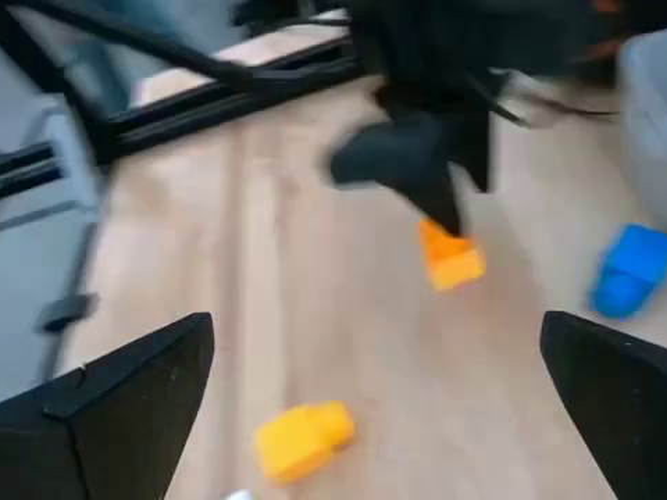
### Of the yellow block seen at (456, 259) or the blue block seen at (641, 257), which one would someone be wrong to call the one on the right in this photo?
the yellow block

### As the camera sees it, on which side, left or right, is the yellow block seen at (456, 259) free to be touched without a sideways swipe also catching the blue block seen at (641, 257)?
left

